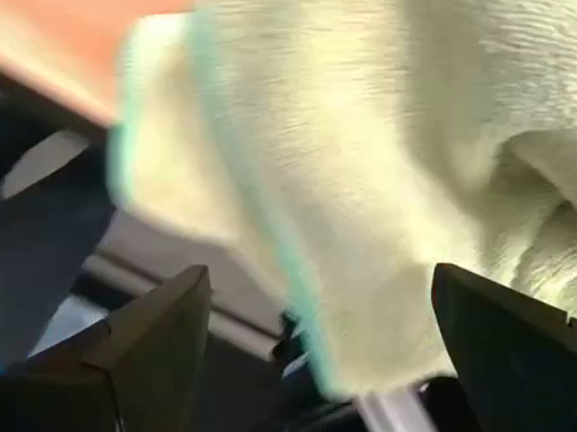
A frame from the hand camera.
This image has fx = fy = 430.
Operator: Estimate the sideways and vertical offset of the towel @ (393, 122) from the gripper's line of sight.
Robot: right: 1.9 centimetres; up: 3.6 centimetres
Operator: For this image, determine the depth of the towel @ (393, 122).
Robot: 12.0 centimetres
